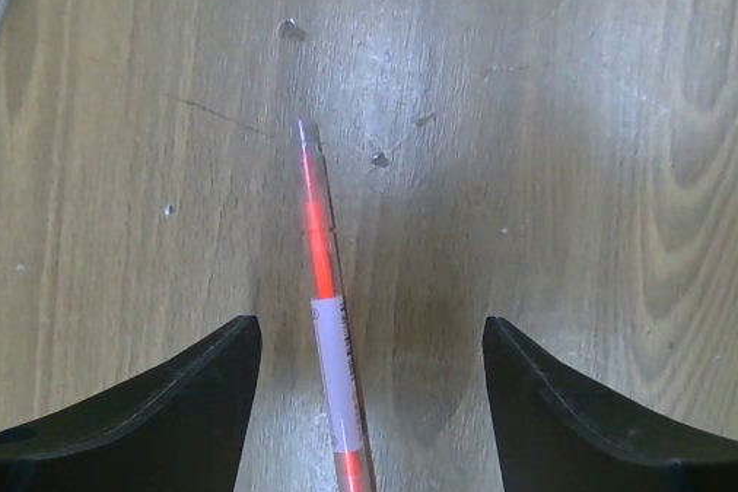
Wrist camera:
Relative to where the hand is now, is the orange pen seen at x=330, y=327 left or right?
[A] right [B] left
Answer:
B
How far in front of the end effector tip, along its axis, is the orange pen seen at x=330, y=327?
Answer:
16 mm.
